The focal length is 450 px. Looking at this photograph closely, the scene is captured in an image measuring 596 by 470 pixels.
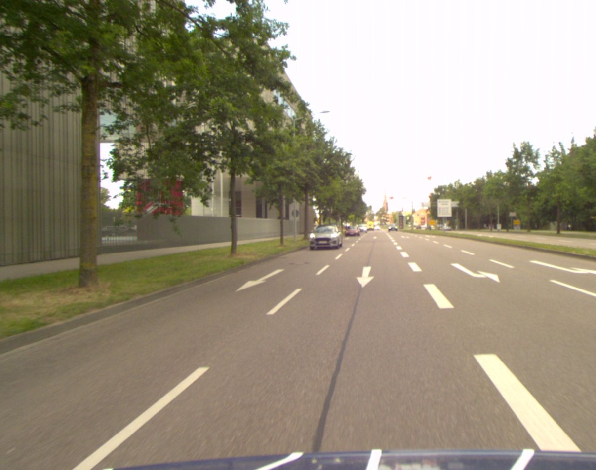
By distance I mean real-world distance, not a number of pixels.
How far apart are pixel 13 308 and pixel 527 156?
188ft

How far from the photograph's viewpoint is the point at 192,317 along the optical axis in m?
9.00

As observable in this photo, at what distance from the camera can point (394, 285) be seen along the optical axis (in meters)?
11.3

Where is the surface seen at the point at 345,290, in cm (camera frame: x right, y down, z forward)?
(129, 138, 1114)

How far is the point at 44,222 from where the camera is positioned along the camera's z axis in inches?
779

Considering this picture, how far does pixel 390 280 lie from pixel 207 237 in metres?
25.3

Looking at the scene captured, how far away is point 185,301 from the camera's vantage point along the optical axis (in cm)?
1101

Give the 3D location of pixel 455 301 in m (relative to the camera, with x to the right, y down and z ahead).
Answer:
(3.25, 1.34, 8.71)

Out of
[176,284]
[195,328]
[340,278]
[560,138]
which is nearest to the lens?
[195,328]

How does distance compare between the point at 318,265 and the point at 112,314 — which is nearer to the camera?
the point at 112,314

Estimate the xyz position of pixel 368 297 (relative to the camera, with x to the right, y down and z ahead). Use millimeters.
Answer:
(1630, 1370, 9743)

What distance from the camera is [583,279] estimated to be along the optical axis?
10332 mm

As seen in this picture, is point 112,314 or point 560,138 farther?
point 560,138

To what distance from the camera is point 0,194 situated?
17.8 meters

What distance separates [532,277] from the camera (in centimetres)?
1115

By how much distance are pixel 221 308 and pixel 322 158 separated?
28043 millimetres

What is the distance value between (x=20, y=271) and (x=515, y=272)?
16.3 meters

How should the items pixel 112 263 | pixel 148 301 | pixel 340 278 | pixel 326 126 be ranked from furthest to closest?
pixel 326 126 → pixel 112 263 → pixel 340 278 → pixel 148 301

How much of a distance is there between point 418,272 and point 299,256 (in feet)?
33.8

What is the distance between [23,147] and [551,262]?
19.8 meters

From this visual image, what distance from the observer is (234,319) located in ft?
28.0

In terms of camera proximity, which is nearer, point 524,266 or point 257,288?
point 257,288

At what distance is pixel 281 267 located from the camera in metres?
17.9
